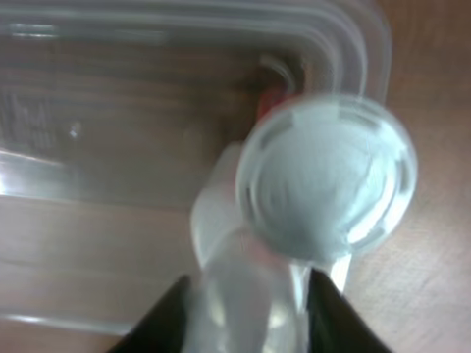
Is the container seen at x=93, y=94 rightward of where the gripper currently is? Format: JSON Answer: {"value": false}
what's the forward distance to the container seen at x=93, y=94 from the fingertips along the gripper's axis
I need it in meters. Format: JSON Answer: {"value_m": 0.136}
